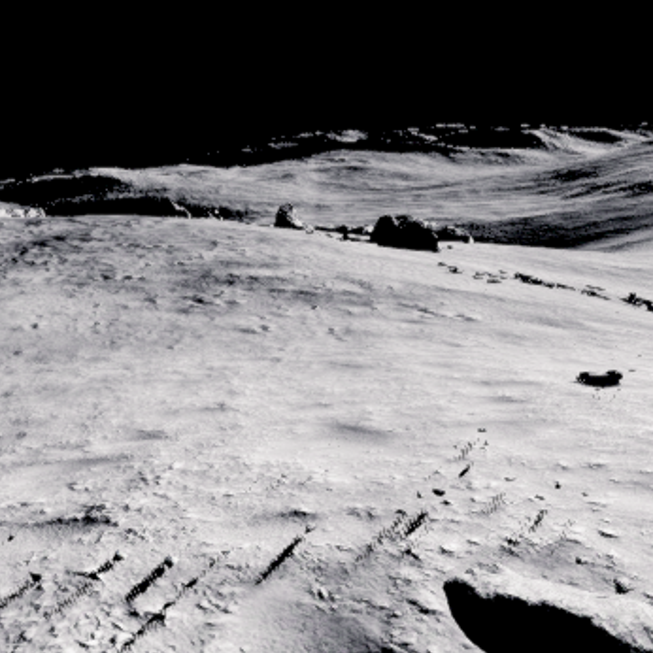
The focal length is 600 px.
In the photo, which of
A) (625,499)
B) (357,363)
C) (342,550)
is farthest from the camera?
(357,363)

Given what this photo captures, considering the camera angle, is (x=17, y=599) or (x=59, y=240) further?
(x=59, y=240)

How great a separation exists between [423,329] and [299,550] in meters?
12.6

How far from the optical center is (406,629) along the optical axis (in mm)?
2349

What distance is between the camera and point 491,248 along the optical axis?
62.9m

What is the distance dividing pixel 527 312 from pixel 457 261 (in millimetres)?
23395

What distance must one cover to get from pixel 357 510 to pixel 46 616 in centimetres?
167

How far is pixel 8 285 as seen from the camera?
26.9 metres

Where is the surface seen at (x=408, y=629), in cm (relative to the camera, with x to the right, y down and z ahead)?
(33, 120, 235)

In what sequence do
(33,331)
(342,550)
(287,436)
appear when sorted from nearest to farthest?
(342,550) → (287,436) → (33,331)

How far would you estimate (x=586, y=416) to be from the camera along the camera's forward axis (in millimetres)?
5826

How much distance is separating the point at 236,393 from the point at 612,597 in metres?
7.54

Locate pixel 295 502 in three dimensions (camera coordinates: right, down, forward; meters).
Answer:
(-0.18, 1.10, 3.78)

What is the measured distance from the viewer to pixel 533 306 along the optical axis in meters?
20.5

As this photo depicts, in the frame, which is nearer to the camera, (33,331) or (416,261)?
(33,331)

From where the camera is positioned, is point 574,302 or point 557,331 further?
point 574,302

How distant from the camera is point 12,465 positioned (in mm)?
6284

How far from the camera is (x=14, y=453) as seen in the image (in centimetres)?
709

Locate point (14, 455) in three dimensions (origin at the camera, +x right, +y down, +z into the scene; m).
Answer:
(-3.43, 1.44, 6.94)

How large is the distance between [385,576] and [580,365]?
8354 mm

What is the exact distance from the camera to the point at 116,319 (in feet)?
59.0

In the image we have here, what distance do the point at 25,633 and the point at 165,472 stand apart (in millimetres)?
2515

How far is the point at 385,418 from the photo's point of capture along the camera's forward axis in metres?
6.73
